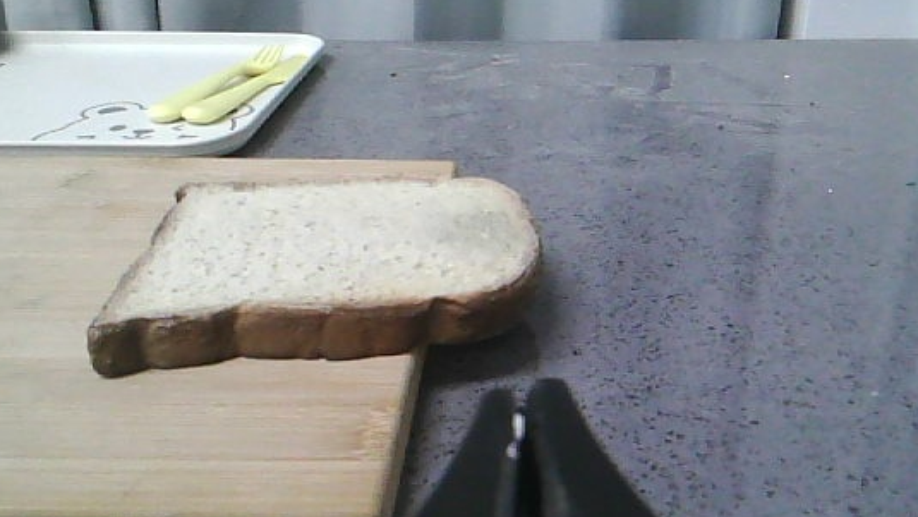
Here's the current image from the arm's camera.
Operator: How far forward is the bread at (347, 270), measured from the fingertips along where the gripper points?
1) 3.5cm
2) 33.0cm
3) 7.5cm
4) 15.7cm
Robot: 4) 15.7cm
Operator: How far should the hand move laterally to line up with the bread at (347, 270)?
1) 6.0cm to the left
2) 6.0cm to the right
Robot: 1) 6.0cm to the left
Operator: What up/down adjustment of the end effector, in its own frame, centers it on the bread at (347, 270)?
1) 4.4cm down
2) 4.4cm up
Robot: 1) 4.4cm down
